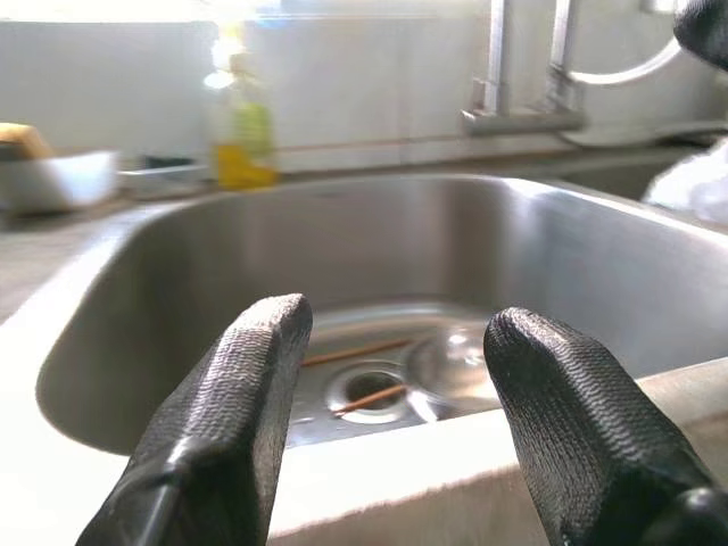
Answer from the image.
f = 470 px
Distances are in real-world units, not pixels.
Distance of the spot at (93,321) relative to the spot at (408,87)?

Around 46.9 centimeters.

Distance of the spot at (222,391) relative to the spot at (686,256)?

Around 38.4 centimeters.

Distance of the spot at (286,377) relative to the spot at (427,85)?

Around 58.6 centimeters.

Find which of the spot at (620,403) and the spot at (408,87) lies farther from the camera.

The spot at (408,87) lies farther out.

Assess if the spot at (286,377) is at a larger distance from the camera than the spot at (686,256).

No

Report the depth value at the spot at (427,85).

The spot at (427,85) sits about 59.8 centimeters away.

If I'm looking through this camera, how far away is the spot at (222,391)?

Maybe 6.2 centimeters.

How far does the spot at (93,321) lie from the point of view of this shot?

Around 27.0 centimeters.

